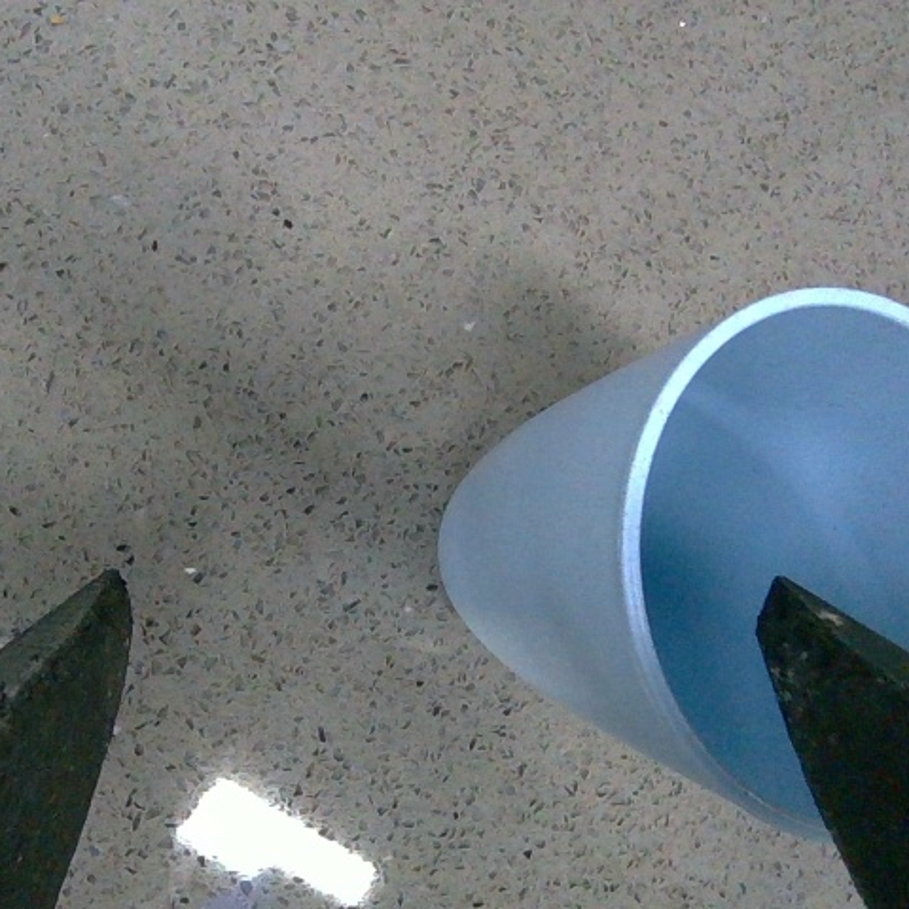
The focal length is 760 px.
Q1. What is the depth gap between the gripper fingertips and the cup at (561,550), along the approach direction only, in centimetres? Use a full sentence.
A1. Depth-wise, along the approach, the cup at (561,550) lies in front of the fingers by 1.4 cm.

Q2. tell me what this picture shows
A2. a gripper's two dark fingers are over a speckled surface, with one of them overlapping the opening of a light blue cup.

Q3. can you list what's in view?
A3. a blue cup, two dark gripper fingers, and a bright reflection on a speckled surface.

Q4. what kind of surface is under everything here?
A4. a speckled grey-beige surface

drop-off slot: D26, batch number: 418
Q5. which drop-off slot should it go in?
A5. it should go in slot D26.

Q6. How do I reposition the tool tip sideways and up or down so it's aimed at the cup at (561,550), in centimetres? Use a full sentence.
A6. Depth aside, aligning with the cup at (561,550) needs a move of 2.0 cm to the right and 0.2 cm up.

